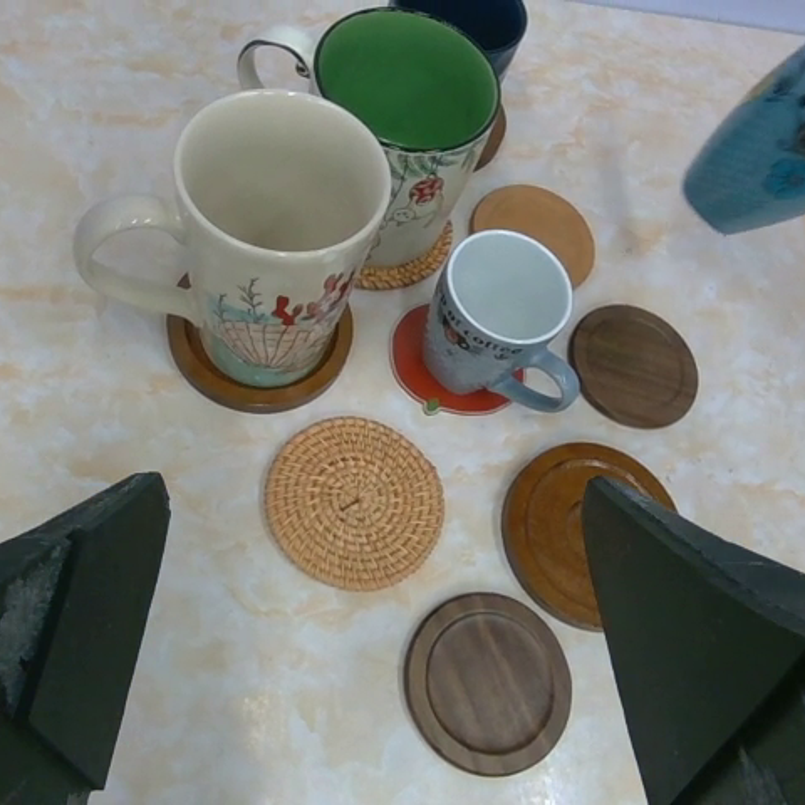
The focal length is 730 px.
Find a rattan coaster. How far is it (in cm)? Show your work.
Position in the image: (354, 500)
Endpoints: (272, 463), (435, 544)
Size in pixels = sqrt((435 - 272)**2 + (544 - 463)**2) = 182 px
Physical size ~ 10.1 cm
Depth = focal length * physical size / size in pixels = 730 * 10.1 / 182 = 40.5 cm
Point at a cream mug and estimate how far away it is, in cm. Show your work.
Position in the image: (280, 218)
Endpoints: (182, 320), (326, 101)
Size in pixels = sqrt((326 - 182)**2 + (320 - 101)**2) = 262 px
Physical size ~ 12.8 cm
Depth = focal length * physical size / size in pixels = 730 * 12.8 / 262 = 35.7 cm
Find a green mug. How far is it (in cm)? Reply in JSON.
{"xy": [405, 101], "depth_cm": 42.5}
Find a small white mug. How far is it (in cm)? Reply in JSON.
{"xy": [498, 311], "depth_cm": 41.4}
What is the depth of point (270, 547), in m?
0.39
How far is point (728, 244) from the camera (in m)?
0.55
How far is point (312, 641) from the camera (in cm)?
37.2
